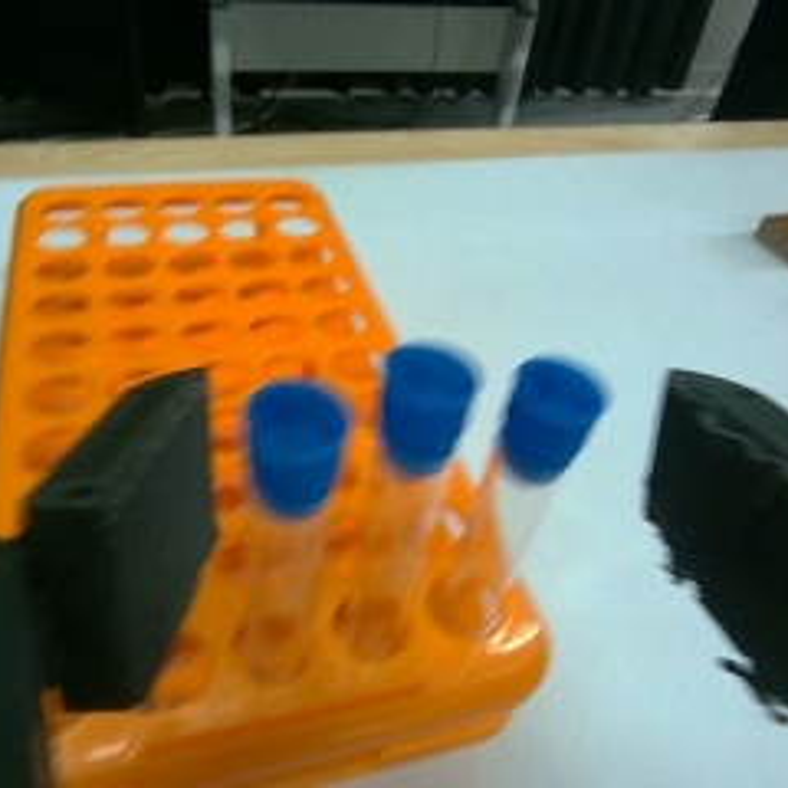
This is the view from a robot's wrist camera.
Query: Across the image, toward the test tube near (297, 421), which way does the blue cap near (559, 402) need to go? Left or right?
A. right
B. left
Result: B. left
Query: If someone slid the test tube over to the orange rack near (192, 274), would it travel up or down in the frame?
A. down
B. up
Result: B. up
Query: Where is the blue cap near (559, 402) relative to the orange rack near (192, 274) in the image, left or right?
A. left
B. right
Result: B. right
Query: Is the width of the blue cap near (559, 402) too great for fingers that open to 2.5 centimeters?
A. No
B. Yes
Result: A. No
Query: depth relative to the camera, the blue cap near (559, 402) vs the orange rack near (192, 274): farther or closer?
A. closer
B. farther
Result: A. closer
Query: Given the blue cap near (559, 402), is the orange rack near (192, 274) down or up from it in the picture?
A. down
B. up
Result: B. up
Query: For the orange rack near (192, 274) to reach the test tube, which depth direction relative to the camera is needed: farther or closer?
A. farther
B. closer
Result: B. closer
